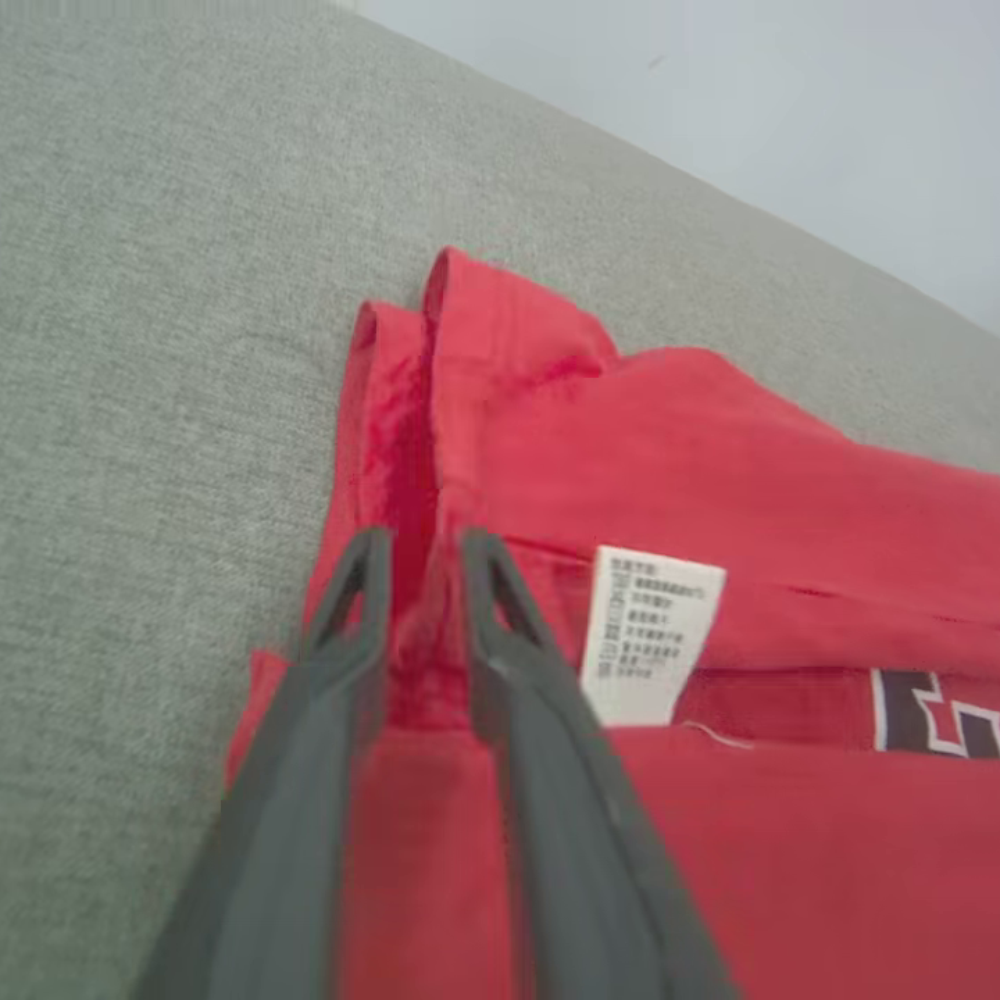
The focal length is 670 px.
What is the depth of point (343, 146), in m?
0.203
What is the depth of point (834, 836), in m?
0.132
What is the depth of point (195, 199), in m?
0.164
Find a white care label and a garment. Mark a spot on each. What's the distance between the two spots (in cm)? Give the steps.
White care label: pixel (654, 595), depth ≈ 12.1 cm
Garment: pixel (950, 627), depth ≈ 16.8 cm
Difference across the image ≈ 9.6 cm
Depth difference = 16.8 − 12.1 = 4.7 cm
Straight-line distance = √(difference across the image² + depth difference²) = √(9.6² + 4.7²) = 10.7 cm
